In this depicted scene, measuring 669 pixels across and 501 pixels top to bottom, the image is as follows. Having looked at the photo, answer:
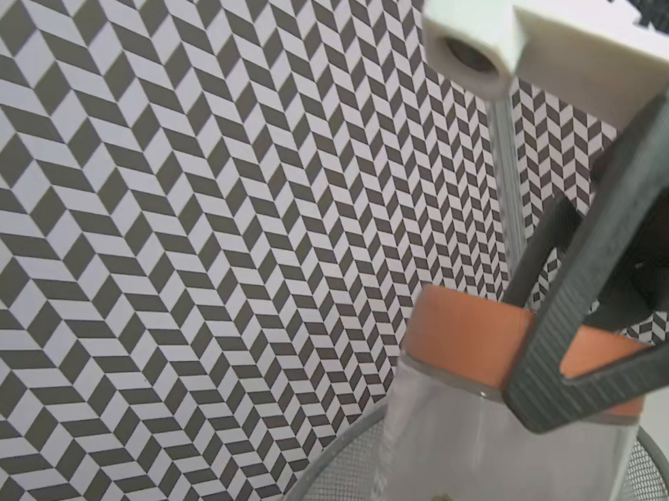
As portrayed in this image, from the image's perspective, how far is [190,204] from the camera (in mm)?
539

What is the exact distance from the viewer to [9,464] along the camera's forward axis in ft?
1.62

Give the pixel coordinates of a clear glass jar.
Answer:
(485, 464)

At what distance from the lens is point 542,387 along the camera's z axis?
104 mm

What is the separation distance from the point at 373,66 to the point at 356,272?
0.24 meters

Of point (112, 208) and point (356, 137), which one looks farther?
point (356, 137)

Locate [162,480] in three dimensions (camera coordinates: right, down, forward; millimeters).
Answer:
(-178, 236, 553)

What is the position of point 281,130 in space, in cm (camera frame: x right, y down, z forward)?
(-4.7, -11.9, 57.4)

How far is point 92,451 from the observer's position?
1.709 feet

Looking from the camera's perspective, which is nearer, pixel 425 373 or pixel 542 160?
pixel 425 373

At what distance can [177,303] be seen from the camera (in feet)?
1.78

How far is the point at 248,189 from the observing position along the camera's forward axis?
0.56 m

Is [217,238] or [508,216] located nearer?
[217,238]

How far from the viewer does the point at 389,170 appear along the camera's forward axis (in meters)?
0.65

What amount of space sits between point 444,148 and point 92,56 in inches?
15.83

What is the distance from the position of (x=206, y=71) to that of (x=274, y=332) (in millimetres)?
262

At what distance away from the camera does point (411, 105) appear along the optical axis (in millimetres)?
655

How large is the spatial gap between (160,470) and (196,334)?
143 mm
